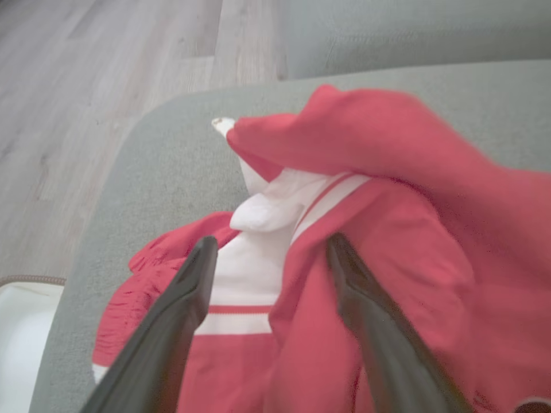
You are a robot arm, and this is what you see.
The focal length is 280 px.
The camera is separated from the spot at pixel column 23, row 41 by 131.3 centimetres.
Measured from the camera, the spot at pixel column 36, row 283 is 45.1 centimetres away.
Straight-line distance, the spot at pixel column 6, row 153 to the spot at pixel column 36, row 283: 70.1 centimetres.
Seen from the camera, of the spot at pixel column 33, row 98 and the spot at pixel column 367, row 283 the further one is the spot at pixel column 33, row 98.
Relative to the camera, the spot at pixel column 460, row 99 sits at a depth of 26.0 centimetres.
